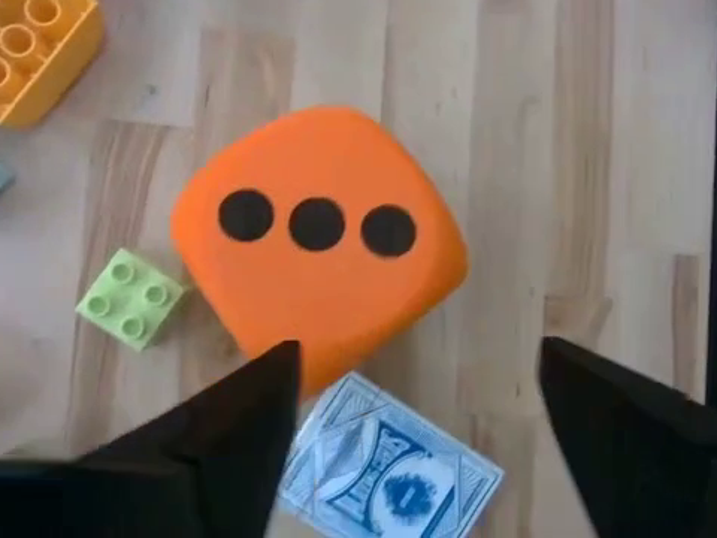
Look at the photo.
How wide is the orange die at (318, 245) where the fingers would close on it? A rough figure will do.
76 mm.
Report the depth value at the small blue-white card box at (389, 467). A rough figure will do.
222 mm.
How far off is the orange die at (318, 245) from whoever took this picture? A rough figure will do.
144 mm.
